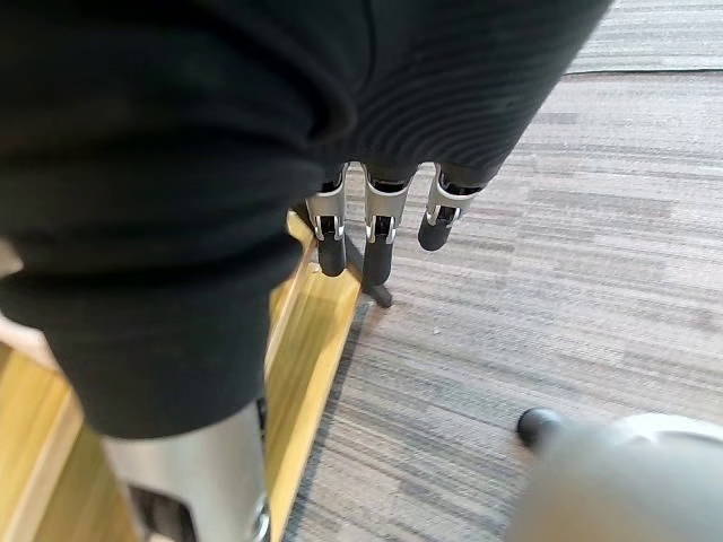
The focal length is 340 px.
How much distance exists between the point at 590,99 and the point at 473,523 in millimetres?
745

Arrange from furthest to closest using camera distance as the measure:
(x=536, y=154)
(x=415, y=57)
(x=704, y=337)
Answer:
(x=536, y=154) → (x=704, y=337) → (x=415, y=57)

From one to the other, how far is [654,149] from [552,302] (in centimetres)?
31.4

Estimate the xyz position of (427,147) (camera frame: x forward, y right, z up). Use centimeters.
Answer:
(7.3, 1.6, 2.9)

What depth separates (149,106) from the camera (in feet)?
0.119

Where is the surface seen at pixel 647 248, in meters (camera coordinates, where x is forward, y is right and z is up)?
(0.518, 0.451, 0.052)

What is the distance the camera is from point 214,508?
6.2 centimetres

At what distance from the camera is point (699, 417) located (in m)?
0.434

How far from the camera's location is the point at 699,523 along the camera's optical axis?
157 mm

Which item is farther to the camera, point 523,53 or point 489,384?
point 489,384

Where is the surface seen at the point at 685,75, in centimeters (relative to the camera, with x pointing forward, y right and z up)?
(58.2, 58.5, 36.6)

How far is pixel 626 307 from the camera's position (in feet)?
1.651

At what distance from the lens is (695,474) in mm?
174

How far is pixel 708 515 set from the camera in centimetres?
15.9

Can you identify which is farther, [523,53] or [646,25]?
[646,25]

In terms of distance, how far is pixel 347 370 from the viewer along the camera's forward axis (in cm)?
61.7

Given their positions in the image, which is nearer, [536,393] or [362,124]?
[362,124]

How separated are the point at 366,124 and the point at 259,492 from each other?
77mm

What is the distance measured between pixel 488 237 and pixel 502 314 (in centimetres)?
14.1

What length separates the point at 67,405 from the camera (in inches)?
8.45

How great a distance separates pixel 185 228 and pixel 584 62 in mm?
877

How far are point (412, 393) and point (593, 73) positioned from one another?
68.7cm

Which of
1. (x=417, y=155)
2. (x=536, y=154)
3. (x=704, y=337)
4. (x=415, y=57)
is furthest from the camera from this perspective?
(x=536, y=154)
